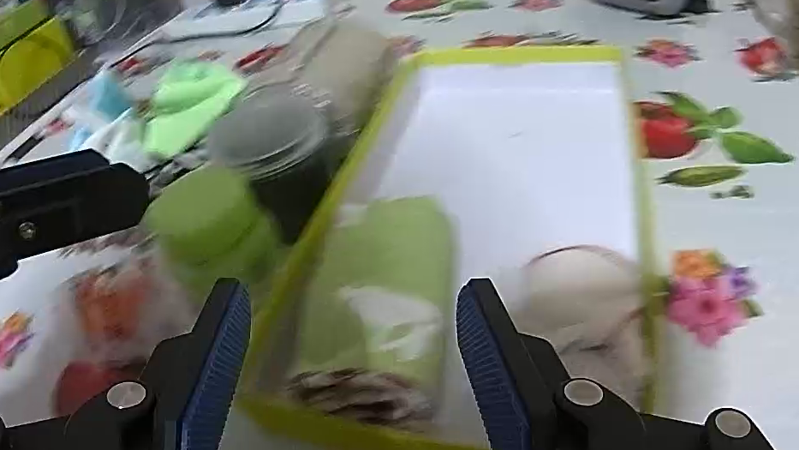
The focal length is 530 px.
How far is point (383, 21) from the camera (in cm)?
56.1
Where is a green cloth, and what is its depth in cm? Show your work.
Pixel: (192, 93)
Endpoints: (146, 149), (217, 62)
Apparent size = sqrt((217 - 146)**2 + (149 - 62)**2) = 112 px
True size ~ 8.7 cm
Depth = focal length * true size / apparent size = 530 * 8.7 / 112 = 41.2 cm
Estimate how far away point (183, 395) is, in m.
0.077
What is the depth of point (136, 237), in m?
0.335
